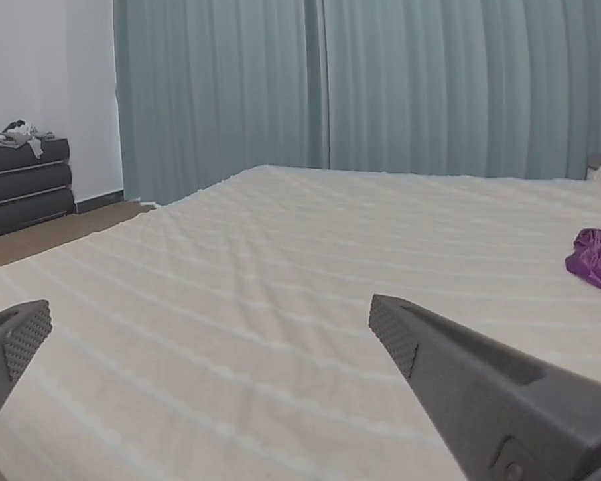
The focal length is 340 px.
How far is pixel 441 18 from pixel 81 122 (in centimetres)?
228.8

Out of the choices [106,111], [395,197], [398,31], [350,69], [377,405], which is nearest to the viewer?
[377,405]

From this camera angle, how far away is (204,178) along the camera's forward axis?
6.982 feet

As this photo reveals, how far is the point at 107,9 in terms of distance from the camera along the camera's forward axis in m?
1.828

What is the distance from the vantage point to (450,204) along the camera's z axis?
41.69 inches

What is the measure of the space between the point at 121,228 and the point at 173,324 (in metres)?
0.463

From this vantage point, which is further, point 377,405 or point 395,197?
point 395,197

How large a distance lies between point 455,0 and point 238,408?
5.941ft

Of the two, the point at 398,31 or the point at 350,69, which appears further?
the point at 350,69

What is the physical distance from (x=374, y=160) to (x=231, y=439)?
1.622 m

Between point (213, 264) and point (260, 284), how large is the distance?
0.123 metres

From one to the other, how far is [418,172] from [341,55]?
0.707 m

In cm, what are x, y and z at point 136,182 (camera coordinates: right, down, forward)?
(-119.7, -38.9, 233.8)

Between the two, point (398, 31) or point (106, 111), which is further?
point (106, 111)

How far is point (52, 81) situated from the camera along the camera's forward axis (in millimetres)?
1739

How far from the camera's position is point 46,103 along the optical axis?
5.973ft

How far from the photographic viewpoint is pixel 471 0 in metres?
1.344

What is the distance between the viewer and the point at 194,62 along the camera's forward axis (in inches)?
73.06

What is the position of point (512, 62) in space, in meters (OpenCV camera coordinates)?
(1.045, -0.742, 1.407)

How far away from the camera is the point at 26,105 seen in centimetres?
175.9

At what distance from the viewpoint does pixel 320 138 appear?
181.4cm

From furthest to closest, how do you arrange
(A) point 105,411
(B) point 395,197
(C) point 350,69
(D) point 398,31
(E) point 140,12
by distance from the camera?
(E) point 140,12 → (C) point 350,69 → (D) point 398,31 → (B) point 395,197 → (A) point 105,411

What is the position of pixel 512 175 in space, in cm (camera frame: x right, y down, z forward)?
(104.2, -25.2, 160.4)
